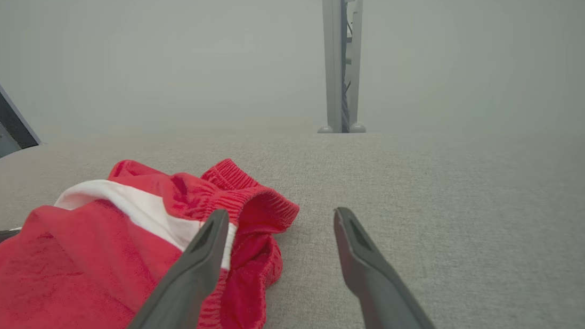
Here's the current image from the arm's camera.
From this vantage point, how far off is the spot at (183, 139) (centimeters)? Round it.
40 centimeters

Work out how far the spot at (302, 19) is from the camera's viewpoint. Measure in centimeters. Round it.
55 centimeters

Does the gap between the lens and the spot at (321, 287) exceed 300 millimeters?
no

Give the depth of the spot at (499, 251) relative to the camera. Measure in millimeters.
176 millimeters

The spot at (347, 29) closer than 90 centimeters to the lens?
yes

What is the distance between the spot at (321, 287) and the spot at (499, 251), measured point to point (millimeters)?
124 millimeters

